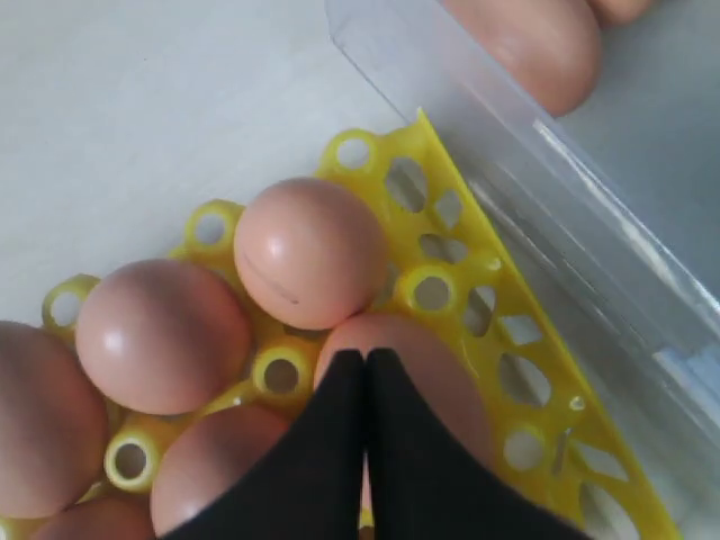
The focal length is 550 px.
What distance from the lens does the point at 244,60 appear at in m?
0.22

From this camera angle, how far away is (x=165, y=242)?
21.4 cm

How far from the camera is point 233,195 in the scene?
8.44 inches

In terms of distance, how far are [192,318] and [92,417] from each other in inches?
1.77

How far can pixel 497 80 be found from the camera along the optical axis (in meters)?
0.14

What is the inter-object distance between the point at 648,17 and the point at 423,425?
0.19m

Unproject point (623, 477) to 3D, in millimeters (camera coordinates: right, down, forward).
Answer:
(84, 73, 177)

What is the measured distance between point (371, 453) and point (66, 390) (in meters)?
0.10

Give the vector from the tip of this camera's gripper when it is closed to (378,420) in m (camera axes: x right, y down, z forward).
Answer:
(0.002, -0.003, -0.030)

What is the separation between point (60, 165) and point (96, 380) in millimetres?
116

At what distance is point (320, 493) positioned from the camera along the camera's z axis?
2.66 inches

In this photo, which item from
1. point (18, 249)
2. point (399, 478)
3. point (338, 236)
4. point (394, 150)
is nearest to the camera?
point (399, 478)

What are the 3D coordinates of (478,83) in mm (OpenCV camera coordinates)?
(33, -44, 152)

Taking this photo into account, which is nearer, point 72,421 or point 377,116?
point 72,421

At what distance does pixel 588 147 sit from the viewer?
0.20 m

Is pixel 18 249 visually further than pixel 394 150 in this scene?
Yes

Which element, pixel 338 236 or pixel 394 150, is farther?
pixel 394 150

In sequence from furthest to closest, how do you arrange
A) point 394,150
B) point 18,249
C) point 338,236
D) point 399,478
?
1. point 18,249
2. point 394,150
3. point 338,236
4. point 399,478

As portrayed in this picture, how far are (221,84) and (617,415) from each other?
0.19m

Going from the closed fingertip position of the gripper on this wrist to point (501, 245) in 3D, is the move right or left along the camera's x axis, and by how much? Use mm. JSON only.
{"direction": "right", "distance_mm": 42}

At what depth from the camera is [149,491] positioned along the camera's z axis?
15.6 centimetres

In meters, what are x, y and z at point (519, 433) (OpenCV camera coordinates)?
(0.047, 0.055, 0.162)

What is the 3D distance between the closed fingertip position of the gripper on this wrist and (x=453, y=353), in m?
0.04

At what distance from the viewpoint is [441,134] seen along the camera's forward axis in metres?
0.20

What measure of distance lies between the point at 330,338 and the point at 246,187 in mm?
87

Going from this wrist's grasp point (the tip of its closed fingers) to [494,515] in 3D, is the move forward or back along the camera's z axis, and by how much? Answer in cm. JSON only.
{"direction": "back", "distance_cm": 5.7}

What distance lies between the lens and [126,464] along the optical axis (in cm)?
15.8
